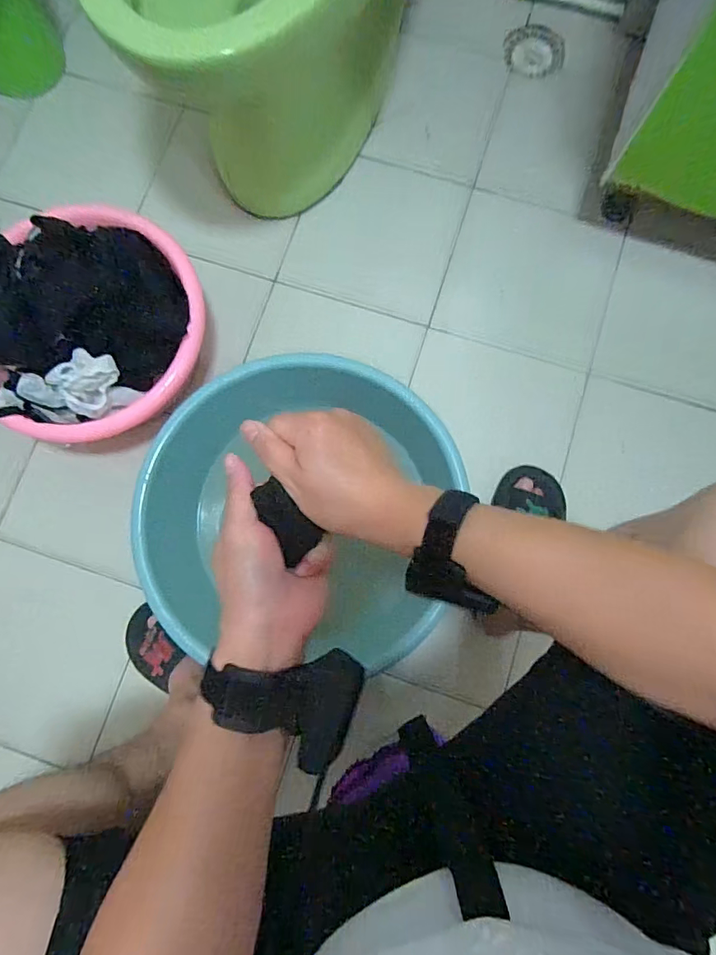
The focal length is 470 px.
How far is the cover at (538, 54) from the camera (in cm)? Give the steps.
Edges: (503, 51), (564, 51)
Real span ≈ 12.6 cm
Span in pixels = 564 − 503 = 61 px
Depth = focal length × real span ÷ span in pixels = 470 × 12.6 ÷ 61 = 97.1 cm
